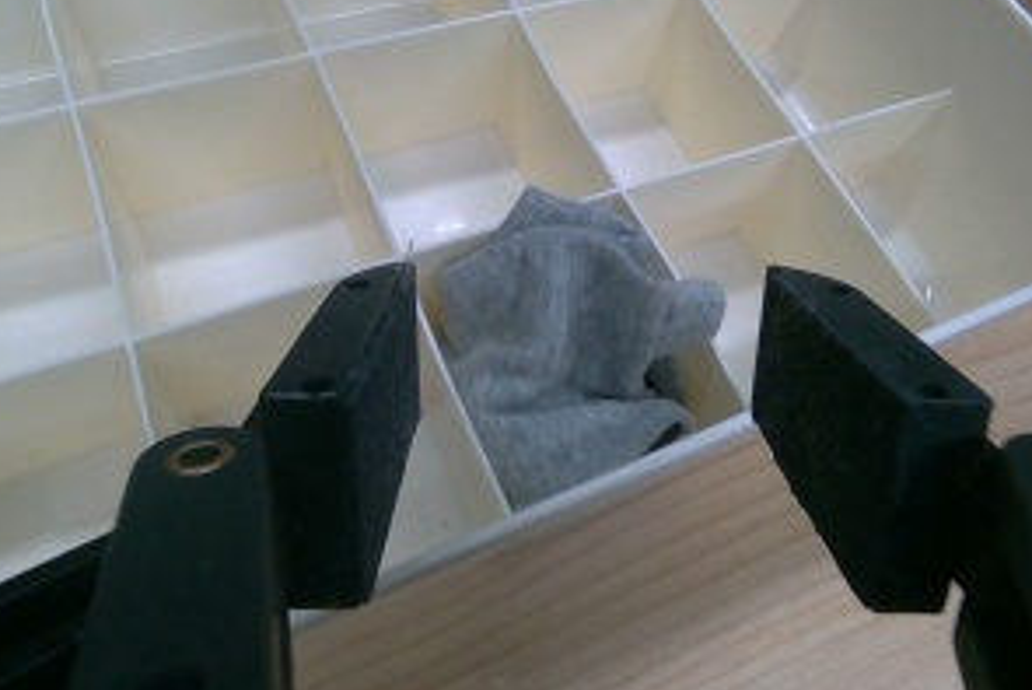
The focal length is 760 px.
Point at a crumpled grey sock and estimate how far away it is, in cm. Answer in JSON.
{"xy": [564, 341], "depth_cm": 16.8}
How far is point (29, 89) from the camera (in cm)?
22.5
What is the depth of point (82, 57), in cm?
21.1
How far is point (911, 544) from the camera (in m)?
0.072
